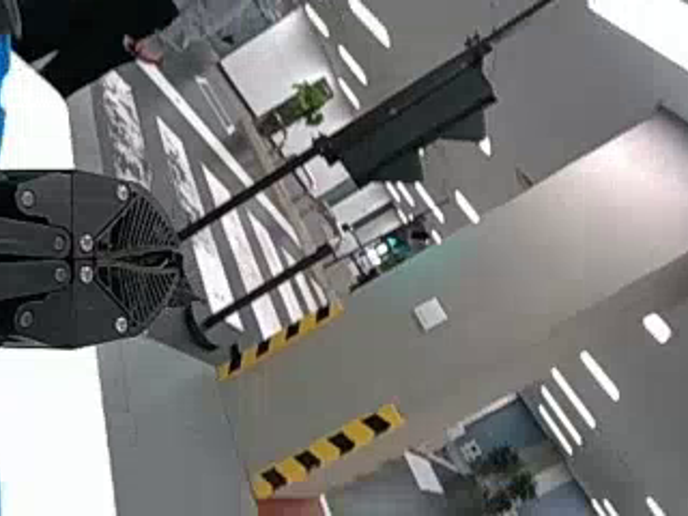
Of the surface at (508, 480) and the surface at (575, 327), which sits deeper in the scene? Answer: surface at (508, 480)
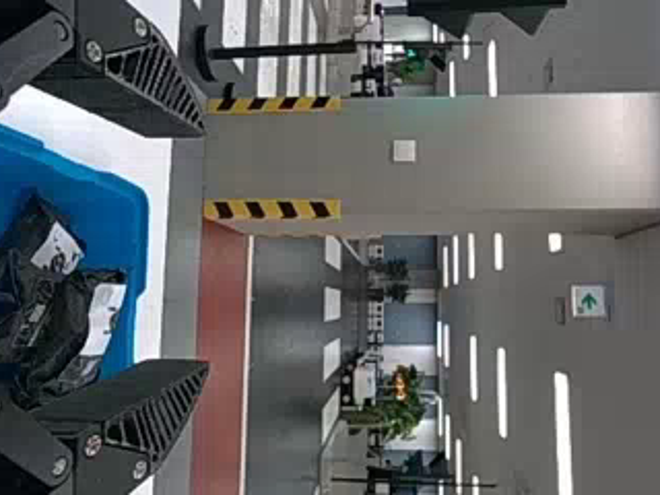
Of the surface at (417, 359) and the surface at (308, 289), which sits deeper in the scene? Answer: surface at (417, 359)
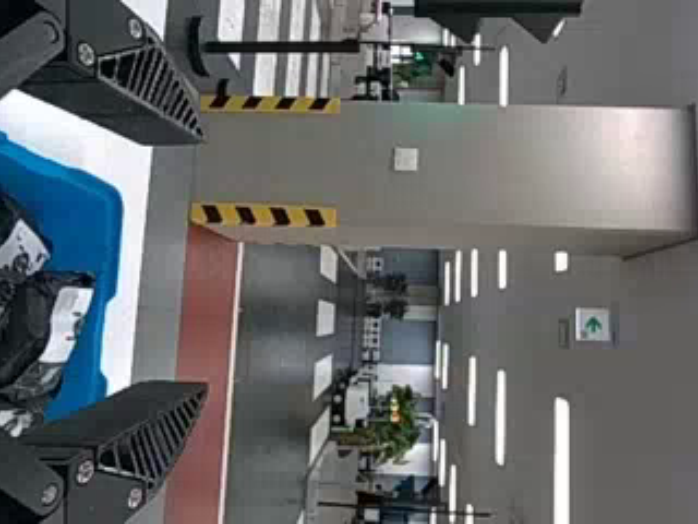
Of the surface at (467, 62) and the surface at (417, 164), which sits deeper in the scene? Answer: surface at (467, 62)
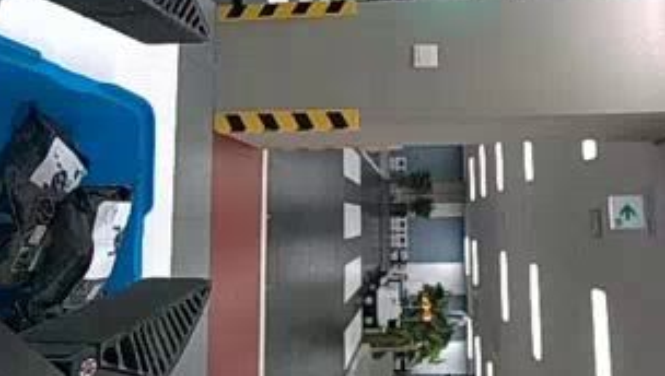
Of the surface at (556, 191) and the surface at (285, 195), which sits deeper in the scene? Answer: surface at (556, 191)
